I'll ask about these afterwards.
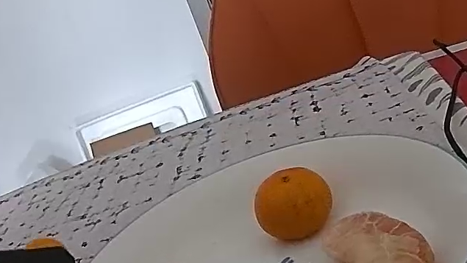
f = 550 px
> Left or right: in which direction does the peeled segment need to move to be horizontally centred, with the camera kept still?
left
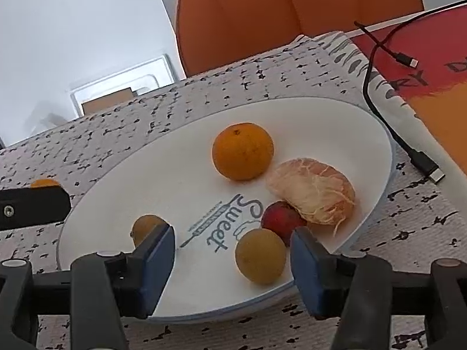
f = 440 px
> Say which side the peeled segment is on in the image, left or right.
right
